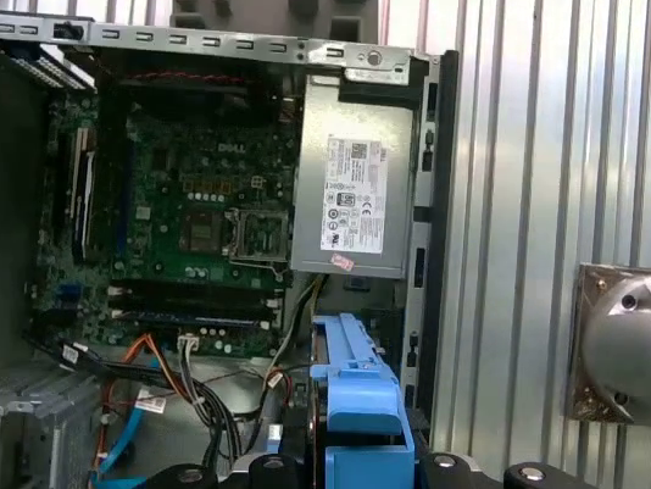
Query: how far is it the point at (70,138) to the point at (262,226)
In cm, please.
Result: about 20.6 cm
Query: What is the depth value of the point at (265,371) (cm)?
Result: about 47.1 cm
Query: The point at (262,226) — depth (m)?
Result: about 0.468 m
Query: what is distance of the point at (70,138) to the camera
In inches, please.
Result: about 18.3 in
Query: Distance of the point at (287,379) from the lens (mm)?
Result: about 468 mm
